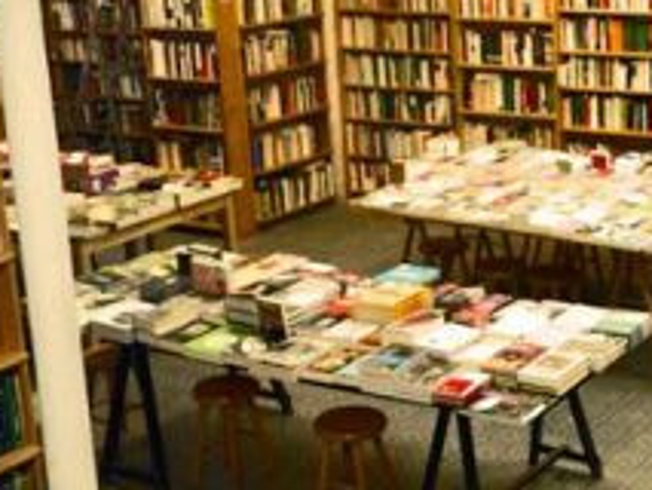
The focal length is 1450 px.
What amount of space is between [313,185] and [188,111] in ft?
3.90

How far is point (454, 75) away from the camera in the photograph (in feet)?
34.9

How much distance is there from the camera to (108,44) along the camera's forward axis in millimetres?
10620

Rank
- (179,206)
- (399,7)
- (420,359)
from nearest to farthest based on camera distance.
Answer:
(420,359) → (179,206) → (399,7)

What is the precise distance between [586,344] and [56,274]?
2213 mm

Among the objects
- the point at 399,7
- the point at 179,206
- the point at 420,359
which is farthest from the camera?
the point at 399,7

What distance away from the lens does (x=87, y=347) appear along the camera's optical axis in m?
6.86

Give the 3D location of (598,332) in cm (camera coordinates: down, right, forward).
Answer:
(35, 109, 580)

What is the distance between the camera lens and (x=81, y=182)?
318 inches

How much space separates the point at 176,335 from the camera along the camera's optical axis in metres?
5.89

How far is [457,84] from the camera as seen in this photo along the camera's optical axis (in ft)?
34.9

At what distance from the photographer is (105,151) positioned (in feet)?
35.9

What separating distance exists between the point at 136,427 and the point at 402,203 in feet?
6.60

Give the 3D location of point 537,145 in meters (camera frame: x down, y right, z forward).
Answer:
(-0.71, 1.51, 10.45)

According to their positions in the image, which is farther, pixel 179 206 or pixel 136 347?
pixel 179 206

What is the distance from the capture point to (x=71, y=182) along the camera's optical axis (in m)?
8.07

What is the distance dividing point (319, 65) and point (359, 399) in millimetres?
4339

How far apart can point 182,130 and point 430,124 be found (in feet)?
6.10

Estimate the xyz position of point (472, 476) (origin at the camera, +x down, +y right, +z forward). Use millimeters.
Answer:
(887, 562, 5532)

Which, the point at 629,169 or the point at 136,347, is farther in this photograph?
the point at 629,169

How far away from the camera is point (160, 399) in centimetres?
748

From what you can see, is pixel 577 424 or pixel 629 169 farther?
pixel 629 169

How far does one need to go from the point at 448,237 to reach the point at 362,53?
251cm
